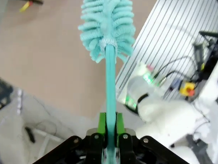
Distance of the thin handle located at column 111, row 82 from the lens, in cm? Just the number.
13.0

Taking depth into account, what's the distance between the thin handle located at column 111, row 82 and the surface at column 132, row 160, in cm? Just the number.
7.7

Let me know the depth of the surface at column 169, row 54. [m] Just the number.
0.645

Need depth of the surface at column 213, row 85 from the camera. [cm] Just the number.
60.8

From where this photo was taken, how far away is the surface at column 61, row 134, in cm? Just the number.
178.5

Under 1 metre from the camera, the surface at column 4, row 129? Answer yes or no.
No

